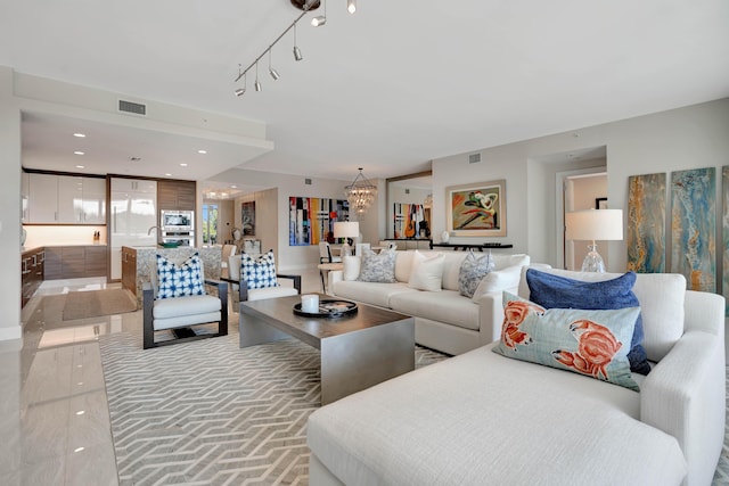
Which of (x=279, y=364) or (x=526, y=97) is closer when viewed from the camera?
(x=279, y=364)

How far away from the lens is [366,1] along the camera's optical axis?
2.56m

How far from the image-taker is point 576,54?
3.31 m

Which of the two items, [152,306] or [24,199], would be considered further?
[24,199]

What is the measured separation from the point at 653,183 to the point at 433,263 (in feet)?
11.2

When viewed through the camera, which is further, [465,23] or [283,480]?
[465,23]

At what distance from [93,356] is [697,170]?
7.00 meters

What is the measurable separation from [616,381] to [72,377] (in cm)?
355

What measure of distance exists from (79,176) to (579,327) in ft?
32.2

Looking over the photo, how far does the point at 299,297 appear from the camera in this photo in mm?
3654

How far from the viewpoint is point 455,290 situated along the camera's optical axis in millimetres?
3928

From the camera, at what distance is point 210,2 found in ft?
8.37

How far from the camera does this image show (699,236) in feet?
14.8

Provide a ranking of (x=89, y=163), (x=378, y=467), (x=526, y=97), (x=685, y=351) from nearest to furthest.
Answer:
(x=378, y=467)
(x=685, y=351)
(x=526, y=97)
(x=89, y=163)

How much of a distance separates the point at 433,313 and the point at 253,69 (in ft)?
9.60

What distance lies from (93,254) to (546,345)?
374 inches

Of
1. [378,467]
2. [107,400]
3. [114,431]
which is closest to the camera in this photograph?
[378,467]

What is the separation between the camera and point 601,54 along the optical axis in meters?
3.32

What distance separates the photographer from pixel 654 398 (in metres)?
1.18

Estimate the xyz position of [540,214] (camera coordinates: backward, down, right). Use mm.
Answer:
(-6742, -526, 3248)

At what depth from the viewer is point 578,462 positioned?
3.20 feet

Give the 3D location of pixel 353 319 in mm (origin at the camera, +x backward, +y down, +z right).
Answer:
(-2783, 581, -82)

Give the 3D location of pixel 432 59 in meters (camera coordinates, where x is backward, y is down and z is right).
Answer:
(-3.43, -1.72, 0.64)
